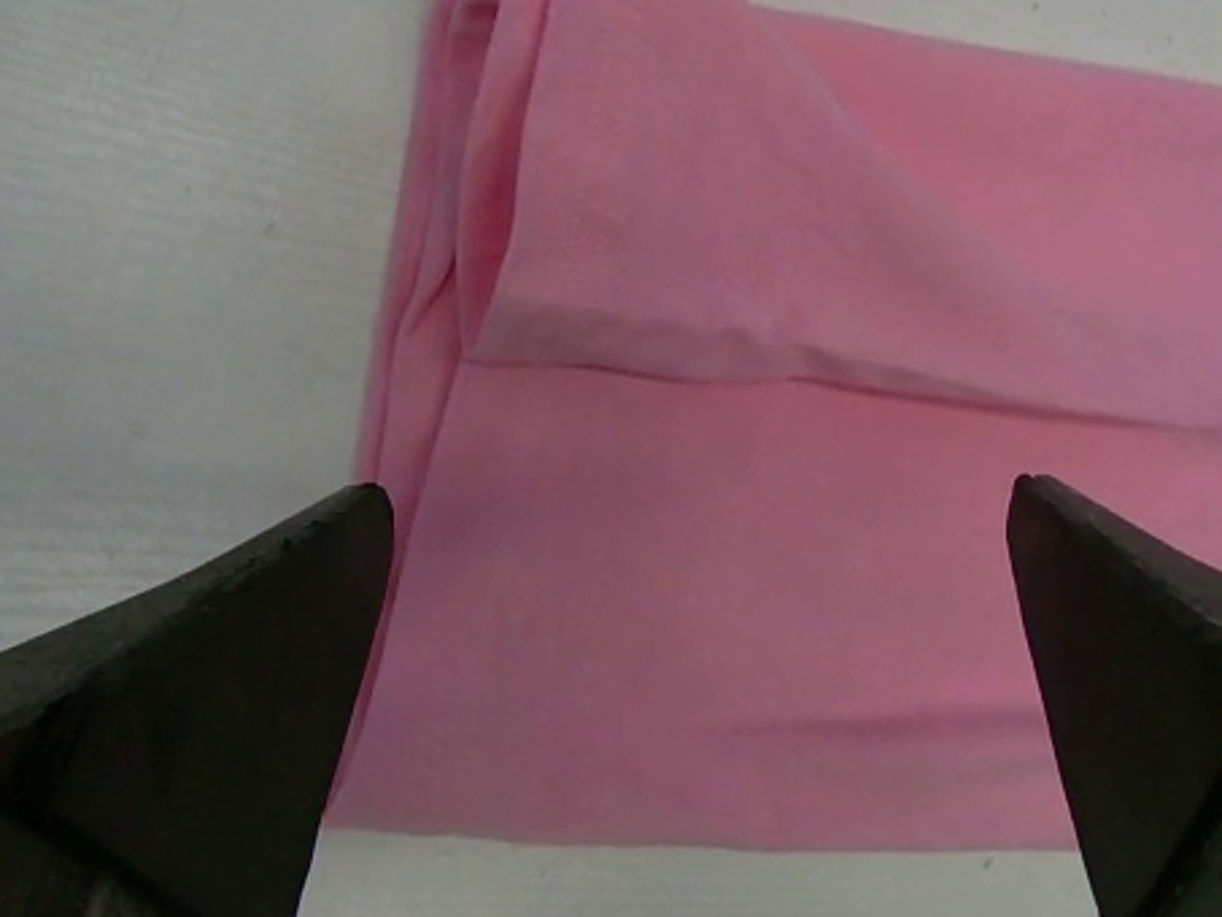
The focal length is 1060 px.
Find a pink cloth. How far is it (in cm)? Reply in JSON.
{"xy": [756, 284], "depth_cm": 22.6}
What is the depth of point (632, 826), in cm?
24.2
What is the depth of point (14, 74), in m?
0.198
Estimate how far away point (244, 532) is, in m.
0.213
